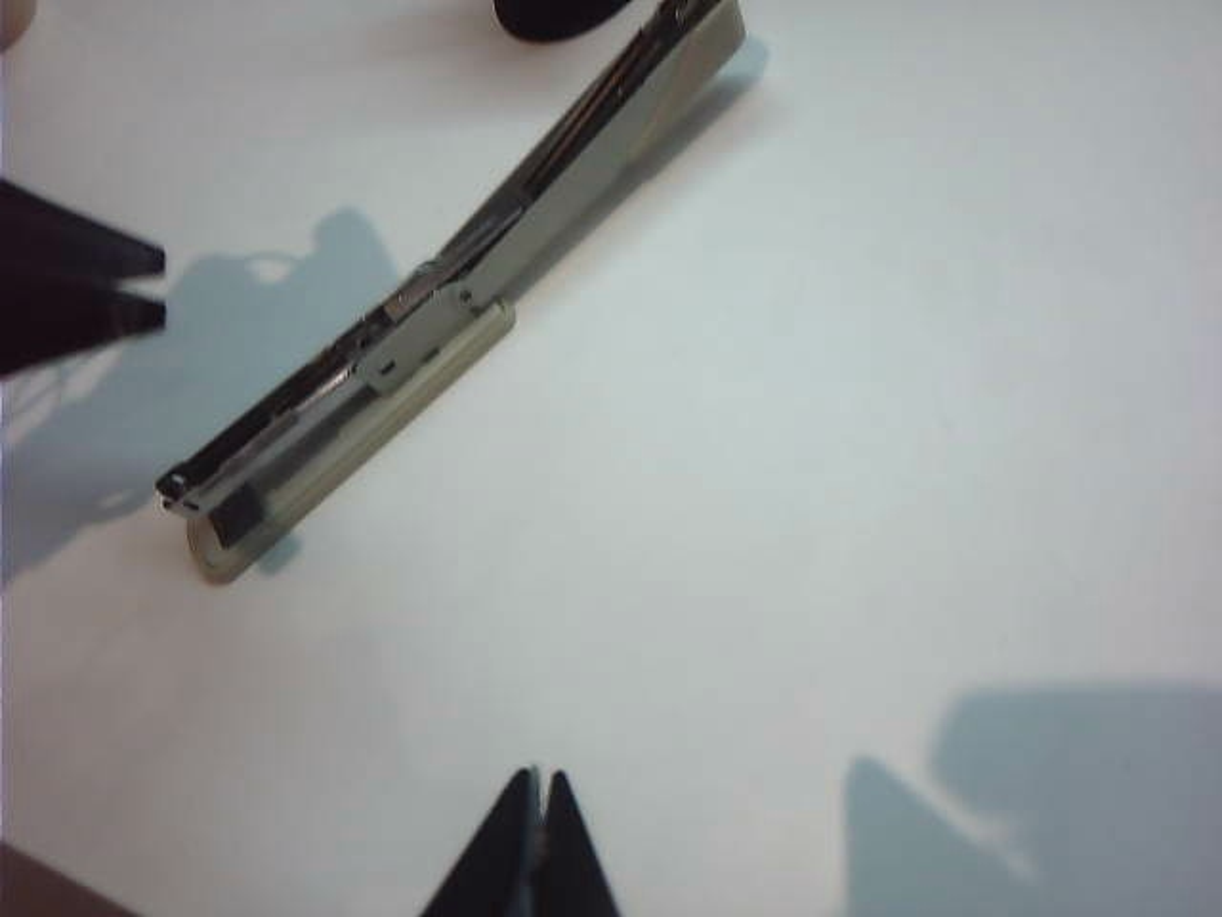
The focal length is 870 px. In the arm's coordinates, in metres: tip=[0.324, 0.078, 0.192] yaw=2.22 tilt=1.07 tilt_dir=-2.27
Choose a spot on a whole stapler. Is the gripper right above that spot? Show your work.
Whole stapler: pixel (428, 308)
Going straight down, the gripper lands at: (823, 864)
Error right in the picture ≈ -0.124 m
Error up in the picture ≈ 0.186 m
Picture right, in the arm's axes = (cos(yaw), sin(yaw)) = (cos(2.22), sin(2.22)) = (-0.605, 0.797)
Picture up, in the arm's axes = (-sin(yaw), cos(yaw)) = (-0.797, -0.605)
Move = error right · picture right + error up · picture up = -0.124 · (-0.605, 0.797) + 0.186 · (-0.797, -0.605) = (-0.073, -0.211) m
Goal = tip + move = (0.324, 0.078) + (-0.073, -0.211) = (0.251, -0.133) m
Distance to move = √((-0.073)² + (-0.211)²) = 0.223 m
Lined up (within 0.02 m)? 0.223 ≥ 0.02, so no
